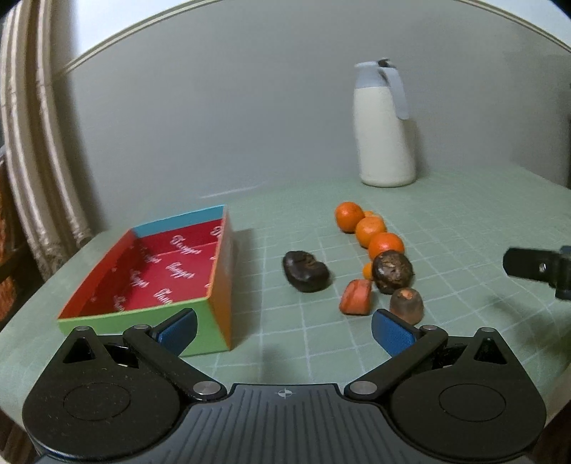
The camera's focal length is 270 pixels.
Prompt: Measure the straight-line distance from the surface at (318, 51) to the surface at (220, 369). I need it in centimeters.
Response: 66.9 cm

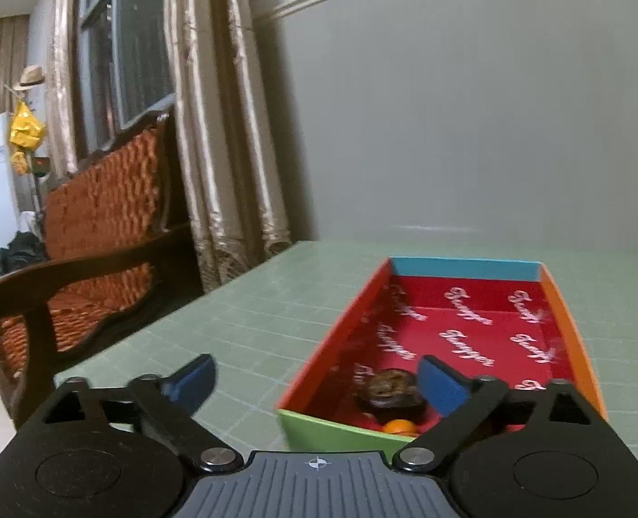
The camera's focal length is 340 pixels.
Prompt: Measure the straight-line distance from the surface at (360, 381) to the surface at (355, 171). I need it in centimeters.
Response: 51.4 cm

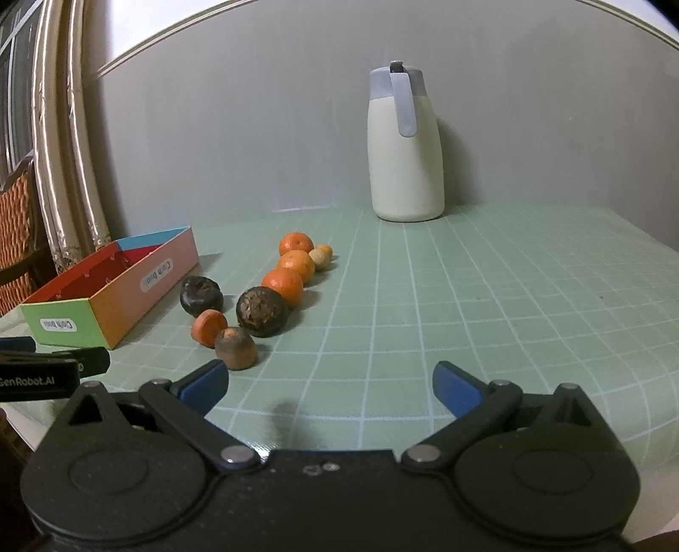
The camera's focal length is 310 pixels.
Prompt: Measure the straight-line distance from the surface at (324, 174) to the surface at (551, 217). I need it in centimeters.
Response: 47.5 cm

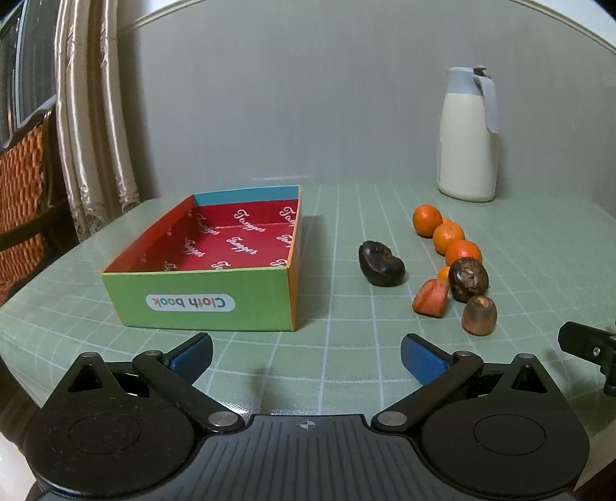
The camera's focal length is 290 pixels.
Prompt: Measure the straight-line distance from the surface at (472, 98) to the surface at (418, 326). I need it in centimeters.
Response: 46.1 cm

